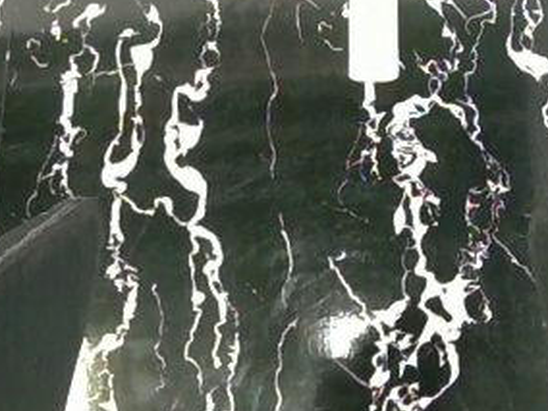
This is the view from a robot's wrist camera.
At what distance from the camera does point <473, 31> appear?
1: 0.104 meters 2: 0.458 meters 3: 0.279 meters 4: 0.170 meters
2
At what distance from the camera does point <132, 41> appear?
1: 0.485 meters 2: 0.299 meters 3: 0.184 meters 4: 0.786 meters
1
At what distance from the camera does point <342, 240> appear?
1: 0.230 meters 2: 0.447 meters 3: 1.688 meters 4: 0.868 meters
2
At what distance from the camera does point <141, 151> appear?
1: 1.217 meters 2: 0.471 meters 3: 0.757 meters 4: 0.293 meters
2
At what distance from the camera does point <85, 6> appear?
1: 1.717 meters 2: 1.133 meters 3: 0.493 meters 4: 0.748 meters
3
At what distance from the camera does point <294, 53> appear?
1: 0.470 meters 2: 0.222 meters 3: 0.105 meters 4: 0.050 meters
1
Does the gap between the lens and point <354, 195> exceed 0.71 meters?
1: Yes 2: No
2
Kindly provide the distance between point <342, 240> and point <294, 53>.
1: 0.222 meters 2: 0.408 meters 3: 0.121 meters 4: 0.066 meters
3
